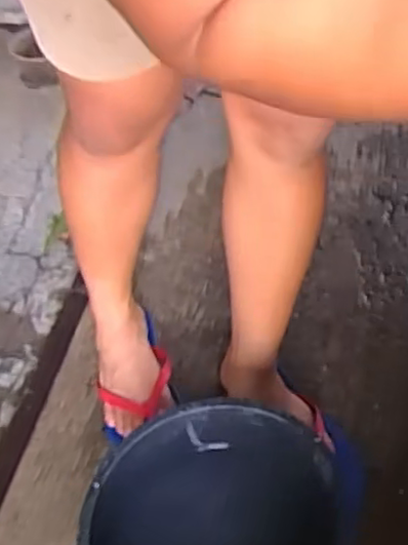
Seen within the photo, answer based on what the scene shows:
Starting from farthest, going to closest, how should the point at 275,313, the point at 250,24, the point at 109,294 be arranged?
the point at 109,294, the point at 275,313, the point at 250,24

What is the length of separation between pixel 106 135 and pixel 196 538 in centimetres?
48.8

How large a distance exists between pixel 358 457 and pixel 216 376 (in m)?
0.244

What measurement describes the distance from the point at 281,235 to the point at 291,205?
0.041m

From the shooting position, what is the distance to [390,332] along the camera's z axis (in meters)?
1.043

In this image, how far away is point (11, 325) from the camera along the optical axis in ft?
4.077

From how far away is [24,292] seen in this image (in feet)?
4.201

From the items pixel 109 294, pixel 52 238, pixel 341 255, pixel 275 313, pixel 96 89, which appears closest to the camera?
pixel 96 89

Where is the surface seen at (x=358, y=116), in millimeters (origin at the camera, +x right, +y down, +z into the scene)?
(70, -71, 309)

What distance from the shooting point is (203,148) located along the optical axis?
1.316 metres

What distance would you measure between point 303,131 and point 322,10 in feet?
1.214

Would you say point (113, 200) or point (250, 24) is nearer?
point (250, 24)

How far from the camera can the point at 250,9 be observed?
31.3 cm

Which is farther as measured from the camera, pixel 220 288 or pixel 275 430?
pixel 220 288

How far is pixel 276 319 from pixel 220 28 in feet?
1.876

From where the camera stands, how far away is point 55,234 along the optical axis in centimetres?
134.3

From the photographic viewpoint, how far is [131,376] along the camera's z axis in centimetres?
99.4

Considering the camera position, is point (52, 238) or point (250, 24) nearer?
point (250, 24)

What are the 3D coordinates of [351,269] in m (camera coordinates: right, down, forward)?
(0.244, -0.005, 1.120)

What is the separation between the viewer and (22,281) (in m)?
1.295

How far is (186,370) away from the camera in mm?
1046

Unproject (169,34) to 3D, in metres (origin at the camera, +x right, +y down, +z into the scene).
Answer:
(-0.016, -0.116, 0.346)

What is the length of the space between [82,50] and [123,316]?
457 mm
